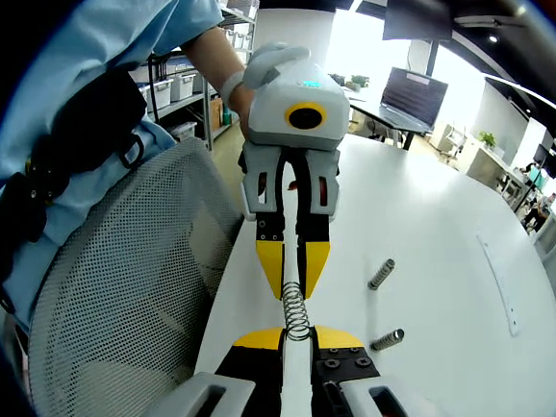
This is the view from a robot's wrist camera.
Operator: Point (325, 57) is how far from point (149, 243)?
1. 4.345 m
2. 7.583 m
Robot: 1
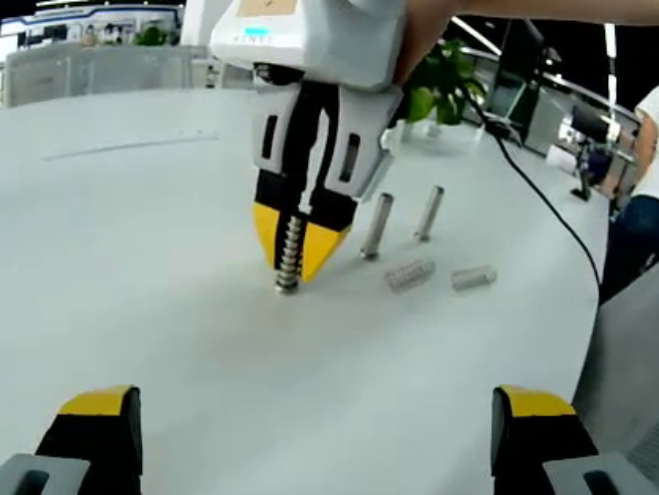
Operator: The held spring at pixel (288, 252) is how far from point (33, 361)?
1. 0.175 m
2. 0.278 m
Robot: 1
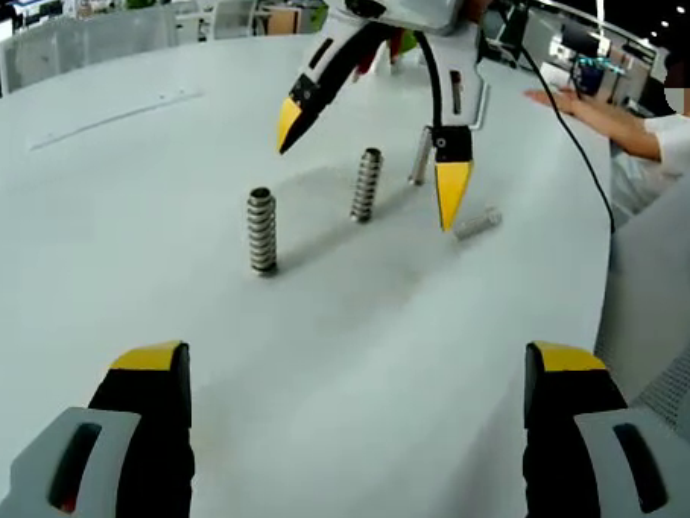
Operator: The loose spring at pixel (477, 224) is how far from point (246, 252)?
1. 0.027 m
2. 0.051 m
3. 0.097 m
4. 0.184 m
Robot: 4
